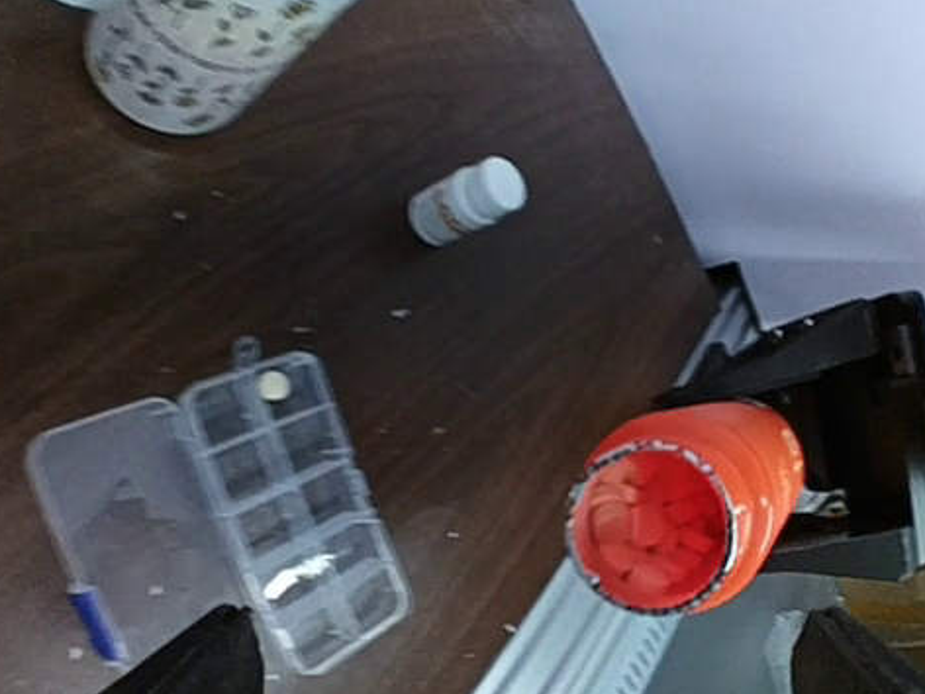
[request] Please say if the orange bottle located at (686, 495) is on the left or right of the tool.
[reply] Right!
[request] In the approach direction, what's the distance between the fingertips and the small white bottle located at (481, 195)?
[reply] Close to 26.1 centimetres.
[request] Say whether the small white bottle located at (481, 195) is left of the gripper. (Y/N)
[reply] Y.
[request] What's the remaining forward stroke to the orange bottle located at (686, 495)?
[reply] About 4.9 centimetres, forward only.
